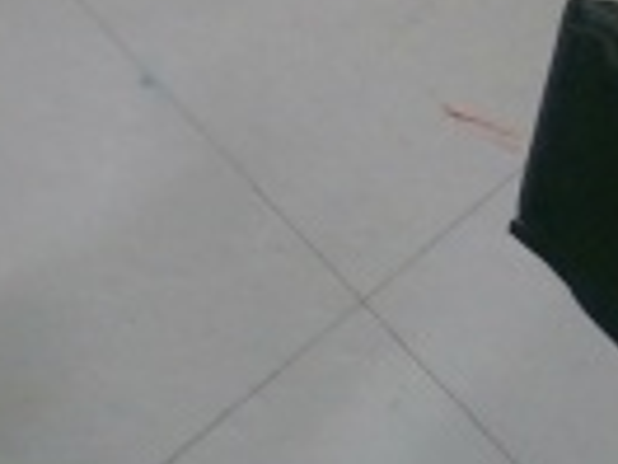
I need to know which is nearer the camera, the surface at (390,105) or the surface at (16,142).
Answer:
surface at (16,142)
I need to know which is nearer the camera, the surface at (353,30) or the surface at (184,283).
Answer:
surface at (184,283)
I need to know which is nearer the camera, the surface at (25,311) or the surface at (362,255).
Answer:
surface at (25,311)
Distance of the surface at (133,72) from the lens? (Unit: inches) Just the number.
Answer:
6.7
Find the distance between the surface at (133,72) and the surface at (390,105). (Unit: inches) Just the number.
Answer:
1.8
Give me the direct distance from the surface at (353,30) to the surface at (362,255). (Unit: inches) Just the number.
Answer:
1.8
